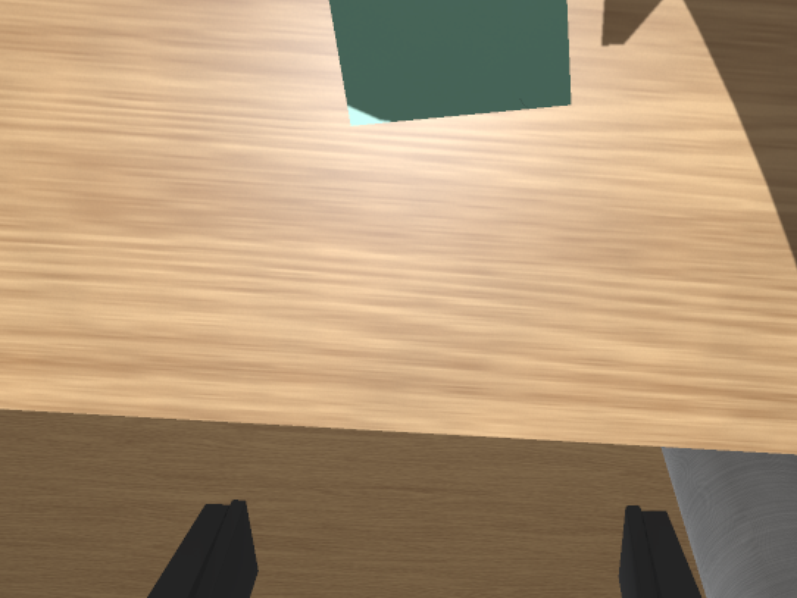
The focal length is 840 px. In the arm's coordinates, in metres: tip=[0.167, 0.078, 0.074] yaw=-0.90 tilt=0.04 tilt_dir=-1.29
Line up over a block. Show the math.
Block: at (446, 2)
Where the gripper would land: (449, 161)
Offset right in the picture ≈ 0.001 m
Offset up in the picture ≈ 0.067 m
Picture right, in the arm's axes = (cos(yaw), sin(yaw)) = (cos(-0.90), sin(-0.90)) = (0.622, -0.783)
Picture up, in the arm's axes = (-sin(yaw), cos(yaw)) = (0.783, 0.622)
Move = offset right × picture right + offset up × picture up = 0.001 × (0.622, -0.783) + 0.067 × (0.783, 0.622) = (0.053, 0.041) m
Goal = tip + move = (0.167, 0.078) + (0.053, 0.041) = (0.220, 0.119) m
Distance to move = √(0.053² + 0.041²) = 0.067 m
Lined up before the move (within 0.02 m)? 0.067 ≥ 0.02, so no
